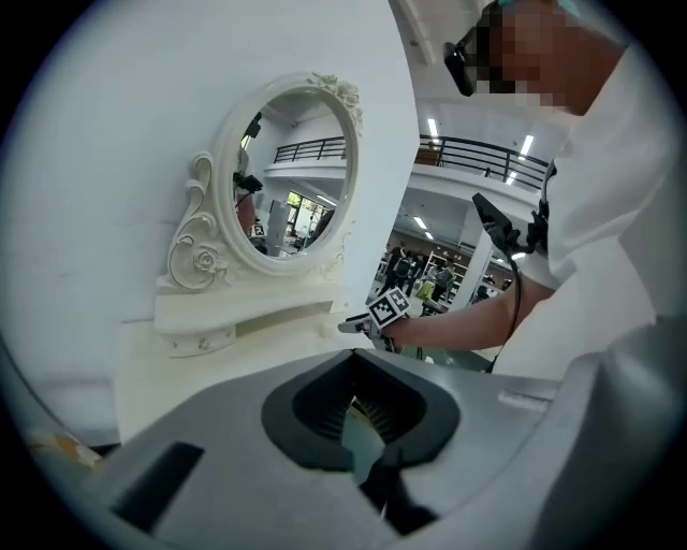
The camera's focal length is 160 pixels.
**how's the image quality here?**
Strong fisheye distortion with dark corners, a bit soft, but bright enough to make out the scene.

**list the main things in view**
oval mirror, cream vanity, person, gripper, railed balcony

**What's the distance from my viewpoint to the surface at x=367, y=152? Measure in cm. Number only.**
61.4

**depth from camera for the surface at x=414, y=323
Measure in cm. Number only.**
34.7

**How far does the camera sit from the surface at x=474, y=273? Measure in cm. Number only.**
226.7

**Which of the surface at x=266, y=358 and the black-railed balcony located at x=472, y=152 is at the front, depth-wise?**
surface at x=266, y=358

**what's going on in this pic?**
A person in a white top with gear strapped on stands by a cream dressing table with an ornate mirror, seen from a gripper camera in a large indoor space.

